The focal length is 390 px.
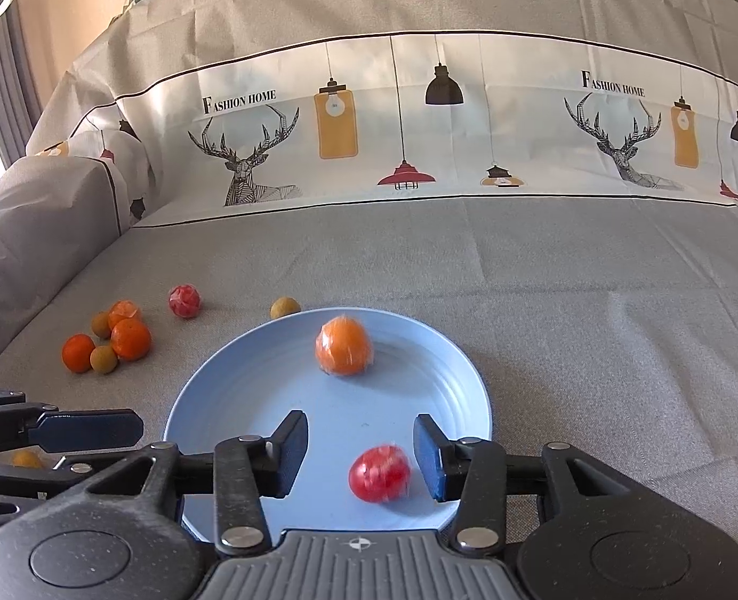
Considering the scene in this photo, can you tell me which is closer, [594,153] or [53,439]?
[53,439]

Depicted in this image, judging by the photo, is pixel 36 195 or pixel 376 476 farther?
pixel 36 195

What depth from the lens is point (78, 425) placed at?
0.137m

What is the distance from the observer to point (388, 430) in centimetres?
23.6

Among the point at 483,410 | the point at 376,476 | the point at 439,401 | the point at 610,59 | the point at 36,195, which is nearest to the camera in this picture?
the point at 376,476

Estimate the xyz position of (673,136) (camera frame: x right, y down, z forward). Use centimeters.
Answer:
(52.5, -29.3, 50.1)

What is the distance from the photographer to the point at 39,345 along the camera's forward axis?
32.4 cm

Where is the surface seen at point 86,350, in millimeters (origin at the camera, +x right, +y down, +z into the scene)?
(-262, 42, 303)

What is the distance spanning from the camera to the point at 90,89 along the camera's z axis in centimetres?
53.9

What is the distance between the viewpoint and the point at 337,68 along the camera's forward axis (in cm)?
53.6

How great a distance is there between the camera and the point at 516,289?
337 mm

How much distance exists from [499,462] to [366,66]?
594 millimetres

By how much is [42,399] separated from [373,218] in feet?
1.353

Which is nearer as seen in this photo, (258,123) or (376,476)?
(376,476)

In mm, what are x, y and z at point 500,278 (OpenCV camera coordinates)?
(120, -21, 352)

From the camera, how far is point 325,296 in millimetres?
362

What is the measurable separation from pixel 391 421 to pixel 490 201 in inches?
13.36

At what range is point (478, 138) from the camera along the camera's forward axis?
55.4cm

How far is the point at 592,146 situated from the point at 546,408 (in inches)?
19.86

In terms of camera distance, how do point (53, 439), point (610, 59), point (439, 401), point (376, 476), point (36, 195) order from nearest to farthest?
point (53, 439)
point (376, 476)
point (439, 401)
point (36, 195)
point (610, 59)

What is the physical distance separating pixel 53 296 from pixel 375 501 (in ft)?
1.483

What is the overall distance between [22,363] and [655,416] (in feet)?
1.852

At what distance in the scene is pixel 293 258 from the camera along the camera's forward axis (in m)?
0.421
